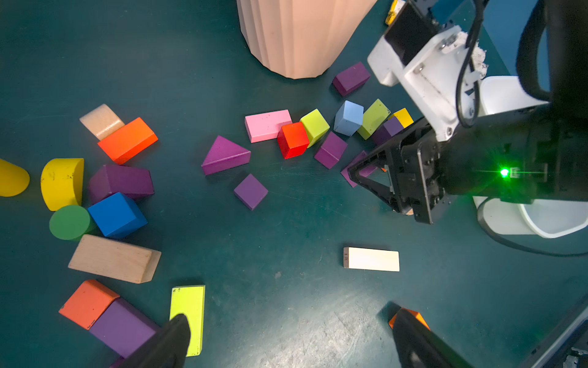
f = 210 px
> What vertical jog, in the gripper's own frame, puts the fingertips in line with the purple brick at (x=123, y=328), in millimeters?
The gripper should go 95 mm down.
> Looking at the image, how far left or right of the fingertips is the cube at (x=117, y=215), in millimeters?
161 mm left, more or less.
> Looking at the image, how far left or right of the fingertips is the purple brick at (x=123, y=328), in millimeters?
153 mm left, more or less.
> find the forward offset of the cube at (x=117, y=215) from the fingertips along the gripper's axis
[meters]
0.104 m along the approach axis.
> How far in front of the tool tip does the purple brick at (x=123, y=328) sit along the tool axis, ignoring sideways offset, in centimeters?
The purple brick at (x=123, y=328): 5.7 cm.
